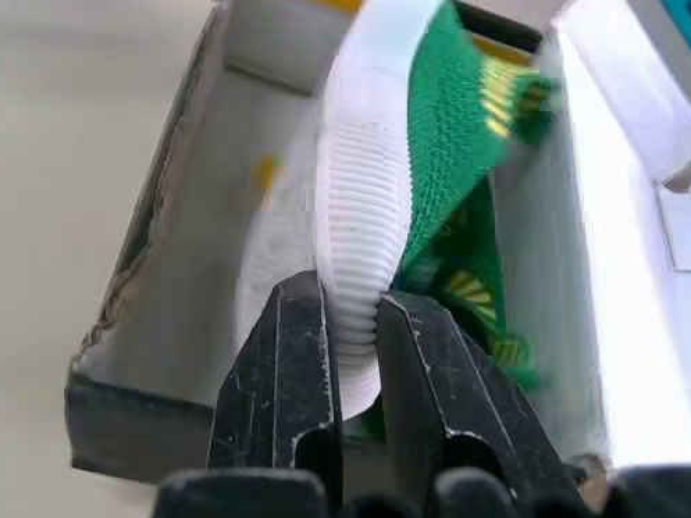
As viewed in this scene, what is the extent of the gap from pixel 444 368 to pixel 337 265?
3.4 centimetres

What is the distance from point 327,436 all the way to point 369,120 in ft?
0.252

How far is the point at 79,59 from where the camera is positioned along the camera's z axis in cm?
21.4

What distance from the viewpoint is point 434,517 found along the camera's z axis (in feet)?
0.197

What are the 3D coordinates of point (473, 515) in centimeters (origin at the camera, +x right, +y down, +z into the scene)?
(1.4, 2.7, 5.9)

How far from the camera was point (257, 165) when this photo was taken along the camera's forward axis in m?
0.218

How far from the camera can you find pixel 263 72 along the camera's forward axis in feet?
0.781

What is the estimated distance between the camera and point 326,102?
0.123 meters

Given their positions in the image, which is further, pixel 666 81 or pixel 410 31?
pixel 666 81

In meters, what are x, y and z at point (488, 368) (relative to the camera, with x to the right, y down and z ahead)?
(0.019, 0.014, 0.072)

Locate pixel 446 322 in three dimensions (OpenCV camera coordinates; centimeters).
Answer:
(1.5, 0.9, 8.1)

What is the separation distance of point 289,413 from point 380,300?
3.8 centimetres

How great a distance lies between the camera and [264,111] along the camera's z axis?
23.4 cm

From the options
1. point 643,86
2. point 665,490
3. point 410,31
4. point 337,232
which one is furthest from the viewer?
point 643,86

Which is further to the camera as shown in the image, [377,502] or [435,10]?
[435,10]

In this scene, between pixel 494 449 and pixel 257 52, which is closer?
pixel 494 449

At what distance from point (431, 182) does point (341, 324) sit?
0.151ft

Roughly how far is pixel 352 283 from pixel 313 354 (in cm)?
2.9

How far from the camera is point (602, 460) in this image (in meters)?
0.123

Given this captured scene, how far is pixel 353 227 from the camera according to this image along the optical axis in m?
0.103

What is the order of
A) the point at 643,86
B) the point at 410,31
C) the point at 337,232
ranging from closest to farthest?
1. the point at 337,232
2. the point at 410,31
3. the point at 643,86

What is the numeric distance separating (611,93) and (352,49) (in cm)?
11.9

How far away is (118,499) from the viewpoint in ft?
0.453
